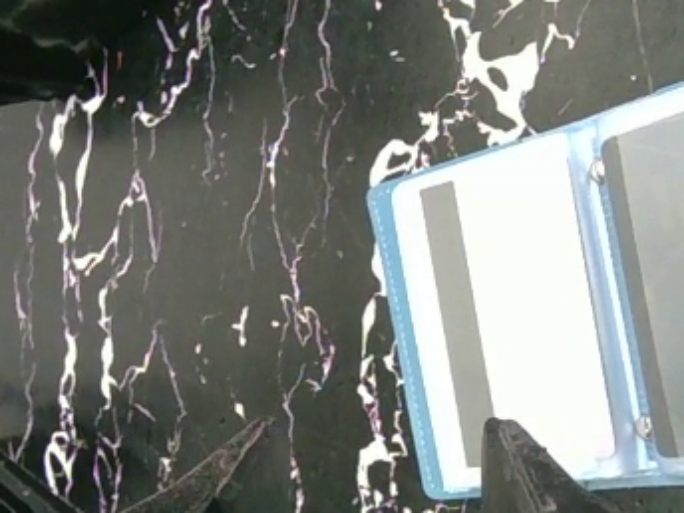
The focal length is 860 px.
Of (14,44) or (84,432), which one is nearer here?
(14,44)

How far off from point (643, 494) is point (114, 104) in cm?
28.9

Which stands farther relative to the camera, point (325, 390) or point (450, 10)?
point (325, 390)

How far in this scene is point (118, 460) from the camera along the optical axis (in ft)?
1.376

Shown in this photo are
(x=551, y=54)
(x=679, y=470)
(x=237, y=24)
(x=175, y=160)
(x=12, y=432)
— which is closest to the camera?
(x=679, y=470)

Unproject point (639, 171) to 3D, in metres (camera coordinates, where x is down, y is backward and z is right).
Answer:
(-0.022, -0.217, 0.076)

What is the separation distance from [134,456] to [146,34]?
19.0 centimetres

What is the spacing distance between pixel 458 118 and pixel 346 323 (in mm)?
84

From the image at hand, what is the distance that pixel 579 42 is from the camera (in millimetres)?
244

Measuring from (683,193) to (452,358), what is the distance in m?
0.085

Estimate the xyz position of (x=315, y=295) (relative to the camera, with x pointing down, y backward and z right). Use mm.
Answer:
(15, -321, -9)

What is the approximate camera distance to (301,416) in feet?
1.076

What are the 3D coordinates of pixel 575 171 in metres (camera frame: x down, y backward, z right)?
(-0.023, -0.230, 0.063)

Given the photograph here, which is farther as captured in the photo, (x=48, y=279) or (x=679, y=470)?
(x=48, y=279)

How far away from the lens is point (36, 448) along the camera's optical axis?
475 mm

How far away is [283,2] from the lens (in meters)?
0.328

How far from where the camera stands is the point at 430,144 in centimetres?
28.2

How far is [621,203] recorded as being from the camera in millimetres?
221

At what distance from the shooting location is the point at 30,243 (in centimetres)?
46.7

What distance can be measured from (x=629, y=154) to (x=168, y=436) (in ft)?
0.826

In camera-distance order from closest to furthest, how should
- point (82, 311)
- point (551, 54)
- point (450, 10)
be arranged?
point (551, 54), point (450, 10), point (82, 311)

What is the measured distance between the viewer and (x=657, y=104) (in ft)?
0.702

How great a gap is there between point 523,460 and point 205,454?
27.7 cm
